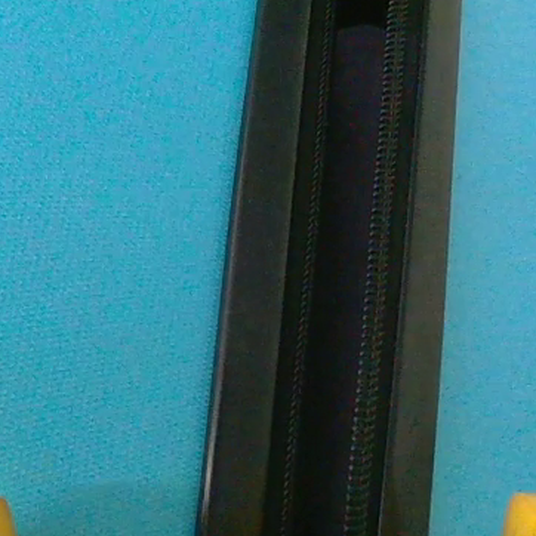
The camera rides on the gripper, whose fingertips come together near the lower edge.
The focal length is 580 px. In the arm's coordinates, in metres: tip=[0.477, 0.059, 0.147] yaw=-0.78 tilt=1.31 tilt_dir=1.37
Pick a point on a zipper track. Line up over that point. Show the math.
Zipper track: pixel (354, 533)
Going straight down, the gripper lands at: (367, 530)
Gap right in the picture ≈ -0.001 m
Gap up in the picture ≈ -0.001 m
Picture right, in the arm's axes = (cos(yaw), sin(yaw)) = (cos(-0.78), sin(-0.78)) = (0.711, -0.703)
Picture up, in the arm's axes = (-sin(yaw), cos(yaw)) = (0.703, 0.711)
Move = gap right × picture right + gap up × picture up = -0.001 × (0.711, -0.703) + (-0.001) × (0.703, 0.711) = (-0.001, 0.000) m
Target = tip + move = (0.477, 0.059) + (-0.001, 0.000) = (0.476, 0.059) m
Distance to move = √((-0.001)² + 0.000²) = 0.001 m
Lined up before the move (within 0.02 m)? 0.001 < 0.02, so yes
